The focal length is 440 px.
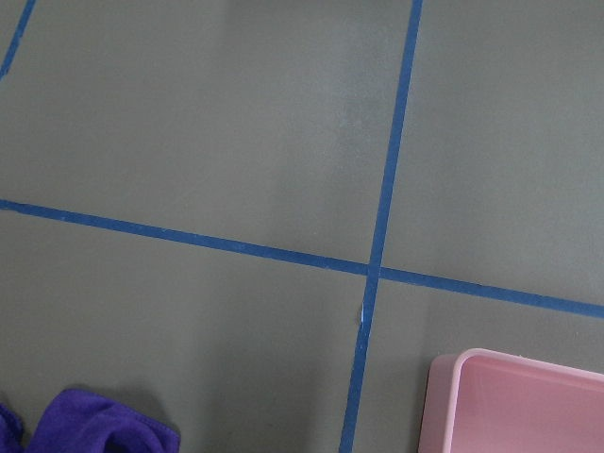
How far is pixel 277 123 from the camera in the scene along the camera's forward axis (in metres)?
0.412

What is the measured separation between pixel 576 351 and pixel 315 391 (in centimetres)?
21.4

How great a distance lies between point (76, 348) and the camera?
37.9cm

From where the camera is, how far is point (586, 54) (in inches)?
16.05

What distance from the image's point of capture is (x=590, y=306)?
360 mm

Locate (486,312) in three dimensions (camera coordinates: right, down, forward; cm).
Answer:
(15.3, 7.3, 36.4)

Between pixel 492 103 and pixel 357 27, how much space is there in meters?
0.148

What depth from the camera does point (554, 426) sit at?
0.339 metres

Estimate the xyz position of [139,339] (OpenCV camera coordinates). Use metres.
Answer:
(-0.142, 0.099, 0.377)

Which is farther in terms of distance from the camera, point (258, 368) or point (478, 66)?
point (478, 66)

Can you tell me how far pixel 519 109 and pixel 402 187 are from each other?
132 mm

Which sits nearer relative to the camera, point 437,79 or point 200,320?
point 200,320

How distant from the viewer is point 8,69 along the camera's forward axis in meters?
0.444

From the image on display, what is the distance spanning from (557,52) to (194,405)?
45.7 centimetres

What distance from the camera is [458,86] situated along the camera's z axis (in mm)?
408

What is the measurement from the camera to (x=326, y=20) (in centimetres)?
43.2

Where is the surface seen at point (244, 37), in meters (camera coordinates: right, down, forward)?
(-0.058, -0.187, 0.434)

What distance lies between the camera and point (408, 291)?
14.62 inches

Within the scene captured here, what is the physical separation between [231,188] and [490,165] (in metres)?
0.234

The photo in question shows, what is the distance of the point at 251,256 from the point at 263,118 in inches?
5.20

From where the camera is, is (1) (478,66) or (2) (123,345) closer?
(2) (123,345)
